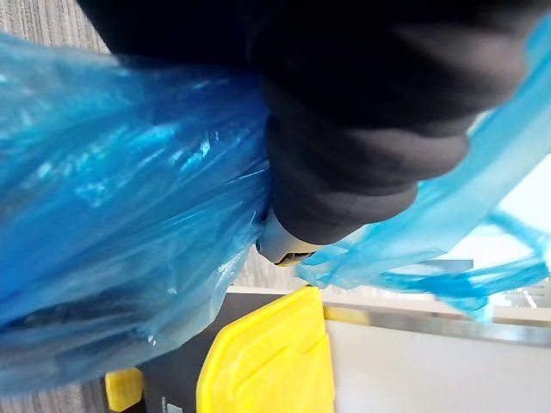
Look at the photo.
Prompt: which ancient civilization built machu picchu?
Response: the inca

Prompt: How far back from point (x=499, y=93) is the bag located at (x=113, y=215) along the optical axis (cm)? Number only.
Response: 3.5

Prompt: From the camera, how far is point (x=221, y=362) (cm)? Number only.
Response: 35.6

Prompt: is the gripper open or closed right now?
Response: looks closed on the plastic

Prompt: Tell me the distance between the camera and point (x=22, y=156). Answer in cm. Number only.
Response: 6.9

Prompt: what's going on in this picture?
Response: a close-up of a black ribbed gripper against thin, see-through blue plastic, with a bright yellow object and a pale surface behind it.

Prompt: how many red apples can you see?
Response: none

